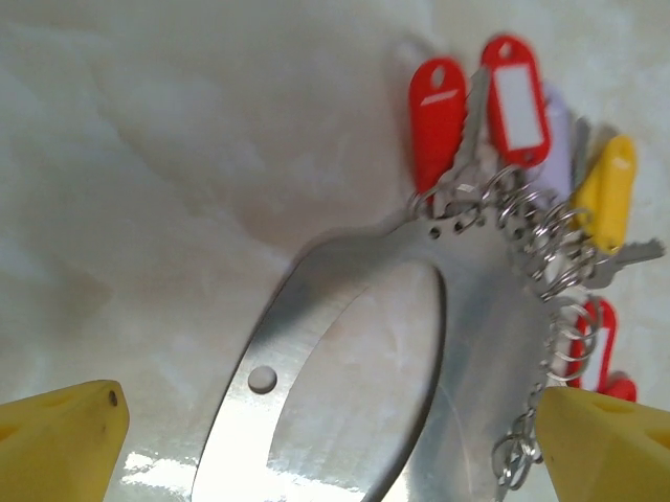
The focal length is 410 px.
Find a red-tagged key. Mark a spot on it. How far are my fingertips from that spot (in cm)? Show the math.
Where the fingertips would meet: pixel (331, 404), depth ≈ 9.4 cm
Red-tagged key: pixel (517, 117), depth ≈ 15.2 cm
Ahead = object depth - fingertip depth = 15.2 - 9.4 = 5.8 cm
Right of the fingertips ≈ 7.0 cm
Down from the fingertips ≈ -8.5 cm
Total distance = √(ahead² + right² + down²) = √(5.8² + 7.0² + (-8.5)²) = 12.4 cm
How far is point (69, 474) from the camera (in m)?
0.076
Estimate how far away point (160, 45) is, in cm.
11.3
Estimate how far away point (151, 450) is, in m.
0.121
